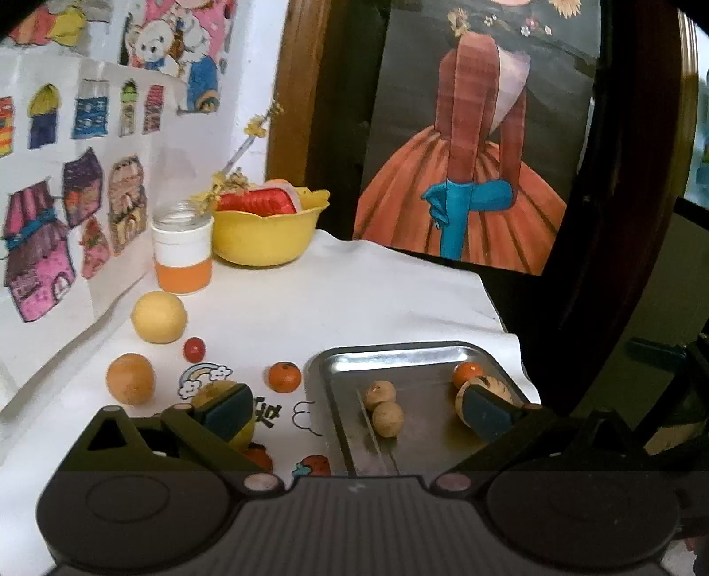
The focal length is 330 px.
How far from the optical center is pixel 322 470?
22.6 centimetres

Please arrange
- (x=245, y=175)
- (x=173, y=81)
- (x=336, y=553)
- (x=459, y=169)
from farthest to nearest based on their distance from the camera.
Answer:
(x=459, y=169) → (x=245, y=175) → (x=173, y=81) → (x=336, y=553)

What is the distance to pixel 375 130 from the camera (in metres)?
0.722

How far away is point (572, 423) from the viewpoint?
0.265 feet

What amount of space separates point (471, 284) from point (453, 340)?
223mm

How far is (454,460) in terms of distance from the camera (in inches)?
9.63

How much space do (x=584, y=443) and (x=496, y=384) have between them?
0.718 ft

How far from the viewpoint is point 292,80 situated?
0.485m

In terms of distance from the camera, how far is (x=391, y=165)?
0.769 meters

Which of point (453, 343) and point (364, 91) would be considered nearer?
point (453, 343)

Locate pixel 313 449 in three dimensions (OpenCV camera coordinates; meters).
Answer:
(-0.035, 0.112, 0.241)

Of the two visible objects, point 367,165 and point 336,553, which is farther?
point 367,165

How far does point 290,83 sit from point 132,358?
0.524m

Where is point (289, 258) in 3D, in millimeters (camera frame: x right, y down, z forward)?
(-104, -75, 493)

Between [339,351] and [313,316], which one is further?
[313,316]

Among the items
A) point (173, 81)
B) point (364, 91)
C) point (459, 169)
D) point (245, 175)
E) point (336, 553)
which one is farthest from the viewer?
point (459, 169)

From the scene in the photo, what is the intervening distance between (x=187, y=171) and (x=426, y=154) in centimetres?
57.3

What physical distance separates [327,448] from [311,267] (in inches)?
12.79

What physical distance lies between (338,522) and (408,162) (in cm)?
83.1

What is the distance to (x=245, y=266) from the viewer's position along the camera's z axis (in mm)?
488

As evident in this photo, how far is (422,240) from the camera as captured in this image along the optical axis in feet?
2.868

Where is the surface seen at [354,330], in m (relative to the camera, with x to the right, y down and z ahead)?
(-0.004, 0.027, 0.391)

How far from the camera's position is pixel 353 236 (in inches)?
34.50
